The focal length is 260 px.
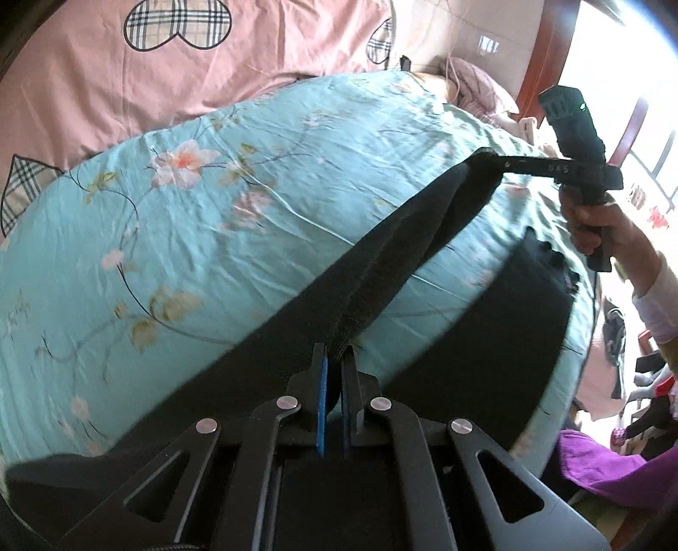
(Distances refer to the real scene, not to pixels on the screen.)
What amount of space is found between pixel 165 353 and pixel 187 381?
0.118ft

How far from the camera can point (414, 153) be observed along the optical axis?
0.344m

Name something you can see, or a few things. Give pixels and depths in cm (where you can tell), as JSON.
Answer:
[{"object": "turquoise floral bedspread", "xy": [203, 220], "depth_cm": 26.8}, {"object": "window", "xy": [635, 148]}]

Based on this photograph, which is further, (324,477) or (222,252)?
(222,252)

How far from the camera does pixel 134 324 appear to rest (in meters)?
0.195

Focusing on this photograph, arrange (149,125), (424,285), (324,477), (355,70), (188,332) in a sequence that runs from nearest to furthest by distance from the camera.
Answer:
(324,477) < (188,332) < (424,285) < (149,125) < (355,70)

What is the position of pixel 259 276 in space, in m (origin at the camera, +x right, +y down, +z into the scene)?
(-0.070, -0.008, 0.239)

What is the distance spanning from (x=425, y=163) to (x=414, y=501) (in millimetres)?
386

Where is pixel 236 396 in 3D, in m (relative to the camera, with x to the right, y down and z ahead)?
(-0.054, 0.062, 0.130)

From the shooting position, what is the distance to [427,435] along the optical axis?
0.216 feet

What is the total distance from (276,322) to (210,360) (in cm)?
8.0

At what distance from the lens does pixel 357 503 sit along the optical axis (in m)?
0.118

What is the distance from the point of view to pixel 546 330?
0.198m

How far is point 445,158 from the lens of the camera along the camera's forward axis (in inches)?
13.61

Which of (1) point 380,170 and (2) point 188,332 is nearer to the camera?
(2) point 188,332

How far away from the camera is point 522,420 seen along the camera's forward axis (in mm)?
162

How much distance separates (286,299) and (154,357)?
13.4 centimetres

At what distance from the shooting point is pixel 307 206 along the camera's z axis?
279 mm
